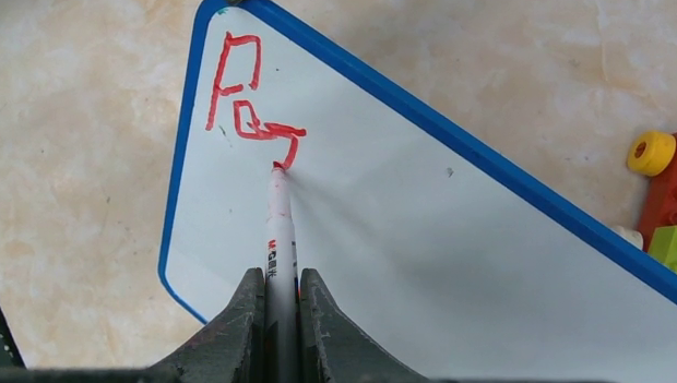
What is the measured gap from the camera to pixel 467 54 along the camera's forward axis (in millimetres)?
341

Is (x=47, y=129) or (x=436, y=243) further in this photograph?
(x=47, y=129)

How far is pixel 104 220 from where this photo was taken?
0.33 m

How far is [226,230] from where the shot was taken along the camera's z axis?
0.23 meters

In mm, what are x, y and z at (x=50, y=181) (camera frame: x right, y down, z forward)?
(-213, -8, 332)

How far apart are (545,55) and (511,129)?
0.06 m

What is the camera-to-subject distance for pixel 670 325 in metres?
0.14

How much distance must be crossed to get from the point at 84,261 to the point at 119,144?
3.48 inches

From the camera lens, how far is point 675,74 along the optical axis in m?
0.34

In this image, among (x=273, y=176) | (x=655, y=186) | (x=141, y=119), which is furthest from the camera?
(x=141, y=119)

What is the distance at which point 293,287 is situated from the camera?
123 millimetres

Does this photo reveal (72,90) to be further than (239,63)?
Yes

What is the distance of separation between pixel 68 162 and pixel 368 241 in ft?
0.87

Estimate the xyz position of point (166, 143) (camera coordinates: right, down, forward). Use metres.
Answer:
(-0.125, -0.035, 0.335)

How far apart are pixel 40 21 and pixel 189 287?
0.25m

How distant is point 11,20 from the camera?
0.35m

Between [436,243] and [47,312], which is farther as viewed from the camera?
[47,312]

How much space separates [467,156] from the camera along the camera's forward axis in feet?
0.46

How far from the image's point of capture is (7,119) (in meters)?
0.34

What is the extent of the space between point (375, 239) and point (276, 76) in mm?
69

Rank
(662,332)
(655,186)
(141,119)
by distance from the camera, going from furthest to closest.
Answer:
(141,119) → (655,186) → (662,332)

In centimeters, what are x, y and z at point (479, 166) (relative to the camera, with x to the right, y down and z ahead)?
(4.1, -0.7, 14.1)

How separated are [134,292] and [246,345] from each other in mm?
272
